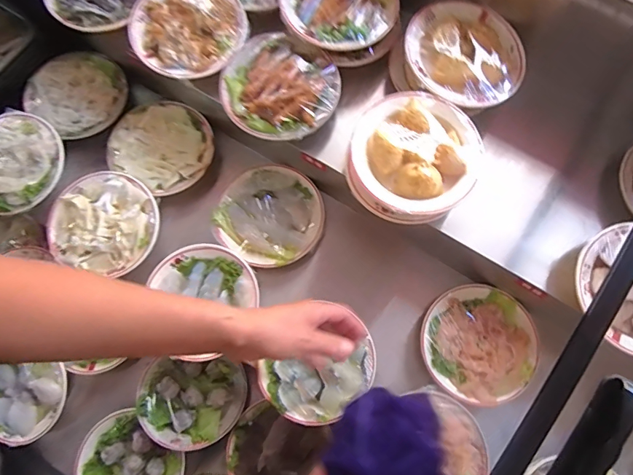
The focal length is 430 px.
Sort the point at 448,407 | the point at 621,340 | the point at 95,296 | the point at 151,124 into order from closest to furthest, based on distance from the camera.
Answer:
the point at 95,296 → the point at 621,340 → the point at 448,407 → the point at 151,124

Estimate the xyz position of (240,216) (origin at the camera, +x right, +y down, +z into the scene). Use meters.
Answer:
(-0.107, -0.031, 0.612)

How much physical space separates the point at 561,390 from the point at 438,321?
0.707 ft

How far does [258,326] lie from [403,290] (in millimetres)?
457

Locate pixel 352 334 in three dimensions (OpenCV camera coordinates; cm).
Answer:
(4.0, 10.6, 46.3)

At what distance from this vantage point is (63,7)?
59.5 cm

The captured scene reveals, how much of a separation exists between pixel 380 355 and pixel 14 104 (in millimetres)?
730

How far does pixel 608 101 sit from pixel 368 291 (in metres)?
0.540

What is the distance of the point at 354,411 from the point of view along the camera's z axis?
0.381 meters

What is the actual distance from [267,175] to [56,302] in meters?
0.349

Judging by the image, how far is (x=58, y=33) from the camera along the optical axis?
688 millimetres

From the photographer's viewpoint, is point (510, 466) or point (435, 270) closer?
point (510, 466)

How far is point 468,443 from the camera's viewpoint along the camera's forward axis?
52.2cm

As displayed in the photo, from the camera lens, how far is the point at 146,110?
0.658 metres

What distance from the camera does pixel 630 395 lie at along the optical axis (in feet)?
1.080

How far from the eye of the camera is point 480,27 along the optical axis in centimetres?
52.0

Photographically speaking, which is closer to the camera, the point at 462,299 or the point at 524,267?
the point at 462,299

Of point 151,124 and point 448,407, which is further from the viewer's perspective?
point 151,124

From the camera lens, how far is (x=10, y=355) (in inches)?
13.15

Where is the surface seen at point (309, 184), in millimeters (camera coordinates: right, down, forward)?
(-9, -78, 630)

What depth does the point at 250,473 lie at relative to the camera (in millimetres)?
603

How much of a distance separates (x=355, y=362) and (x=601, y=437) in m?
0.282

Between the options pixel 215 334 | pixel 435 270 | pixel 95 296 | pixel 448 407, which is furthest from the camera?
pixel 435 270
